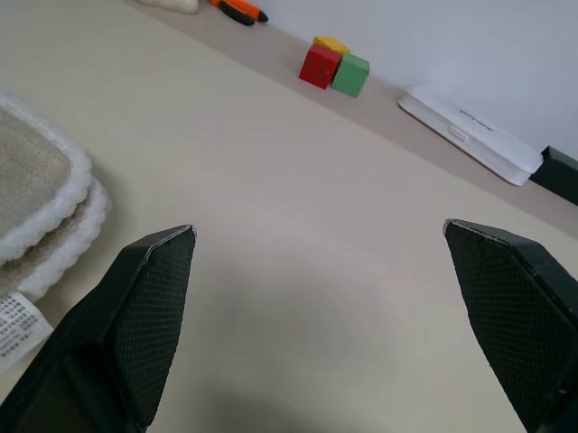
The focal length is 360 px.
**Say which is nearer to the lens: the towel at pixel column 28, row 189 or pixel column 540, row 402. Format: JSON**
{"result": "pixel column 540, row 402"}

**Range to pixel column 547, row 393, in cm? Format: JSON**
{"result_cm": 6}

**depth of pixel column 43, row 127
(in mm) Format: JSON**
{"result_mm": 170}

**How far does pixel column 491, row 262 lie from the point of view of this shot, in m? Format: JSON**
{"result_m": 0.08}

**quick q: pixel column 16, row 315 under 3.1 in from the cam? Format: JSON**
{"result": false}

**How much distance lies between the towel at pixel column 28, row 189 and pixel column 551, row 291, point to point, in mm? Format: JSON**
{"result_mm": 201}

